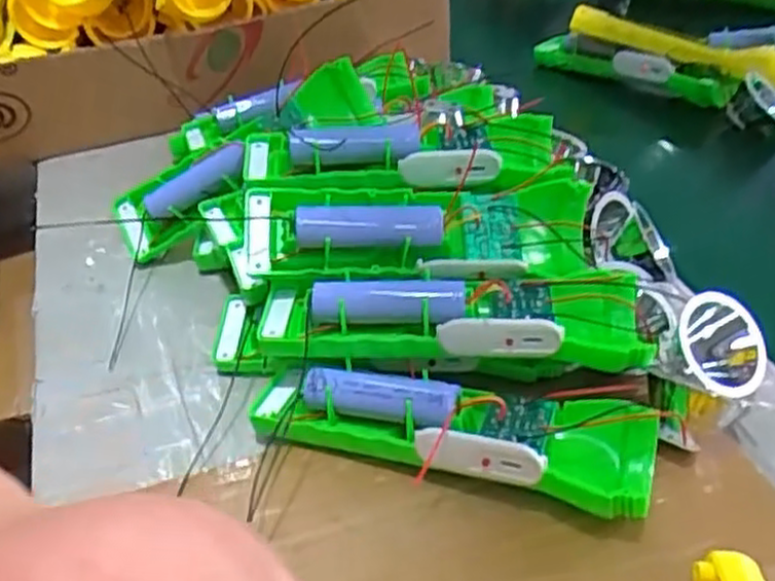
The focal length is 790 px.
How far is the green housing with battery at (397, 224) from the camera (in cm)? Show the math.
Edge pixels: (244, 235), (583, 228)
Real size ≈ 15.6 cm
Size in the image = √((583 − 244)² + (235 − 228)²) = 339 px
Depth = focal length × real size ÷ size in the image = 790 × 15.6 ÷ 339 = 36.4 cm
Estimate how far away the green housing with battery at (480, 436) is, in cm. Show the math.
Edge pixels: (266, 388), (656, 466)
Real size ≈ 16.2 cm
Size in the image = √((656 − 266)² + (466 − 388)²) = 398 px
Depth = focal length × real size ÷ size in the image = 790 × 16.2 ÷ 398 = 32.2 cm
